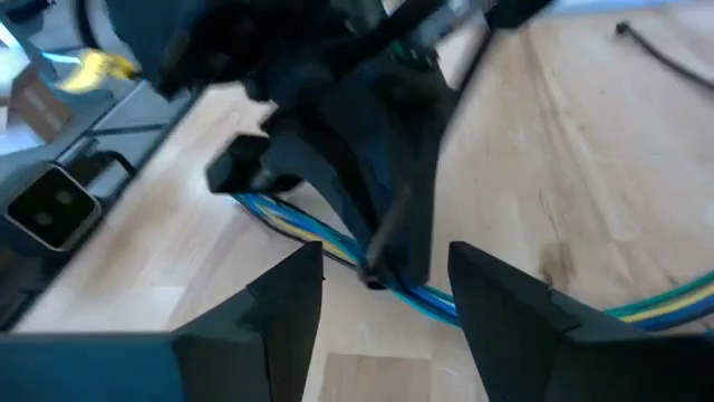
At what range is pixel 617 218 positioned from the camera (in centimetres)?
16.7

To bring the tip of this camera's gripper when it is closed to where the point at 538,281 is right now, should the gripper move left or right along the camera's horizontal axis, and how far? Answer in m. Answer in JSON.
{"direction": "right", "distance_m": 0.029}

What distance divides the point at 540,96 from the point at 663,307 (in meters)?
0.159

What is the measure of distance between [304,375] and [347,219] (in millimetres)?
62

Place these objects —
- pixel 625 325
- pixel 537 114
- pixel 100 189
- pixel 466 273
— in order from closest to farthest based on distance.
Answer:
pixel 625 325
pixel 466 273
pixel 537 114
pixel 100 189

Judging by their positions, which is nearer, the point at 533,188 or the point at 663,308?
the point at 663,308

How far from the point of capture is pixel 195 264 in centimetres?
20.7

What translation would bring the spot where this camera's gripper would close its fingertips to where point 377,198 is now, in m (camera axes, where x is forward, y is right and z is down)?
(0.019, -0.003, -0.019)

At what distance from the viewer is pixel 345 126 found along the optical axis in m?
0.131

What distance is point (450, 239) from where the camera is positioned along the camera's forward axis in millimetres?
180

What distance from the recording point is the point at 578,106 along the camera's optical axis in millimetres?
228

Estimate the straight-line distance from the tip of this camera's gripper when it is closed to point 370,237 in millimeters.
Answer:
22

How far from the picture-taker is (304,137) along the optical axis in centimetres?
14.1

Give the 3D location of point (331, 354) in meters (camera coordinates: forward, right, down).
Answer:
(0.153, -0.010, 0.065)

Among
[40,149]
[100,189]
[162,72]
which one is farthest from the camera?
[40,149]

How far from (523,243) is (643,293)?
4.7 centimetres

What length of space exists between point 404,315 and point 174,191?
0.192 m

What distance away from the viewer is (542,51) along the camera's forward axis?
28.4 centimetres

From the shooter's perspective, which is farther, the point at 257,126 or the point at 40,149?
the point at 40,149

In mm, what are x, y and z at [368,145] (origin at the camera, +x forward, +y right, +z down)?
(128, 4, -19)

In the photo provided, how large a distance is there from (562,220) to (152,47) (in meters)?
0.183

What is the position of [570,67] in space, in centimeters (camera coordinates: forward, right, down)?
(26.1, 15.6, -9.6)

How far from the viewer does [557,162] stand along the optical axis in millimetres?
200

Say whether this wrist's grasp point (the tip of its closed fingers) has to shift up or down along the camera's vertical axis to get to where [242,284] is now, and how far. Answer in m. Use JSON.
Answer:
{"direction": "down", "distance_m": 0.026}

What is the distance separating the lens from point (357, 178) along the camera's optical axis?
13.4cm

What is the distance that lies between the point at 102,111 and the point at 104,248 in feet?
8.121
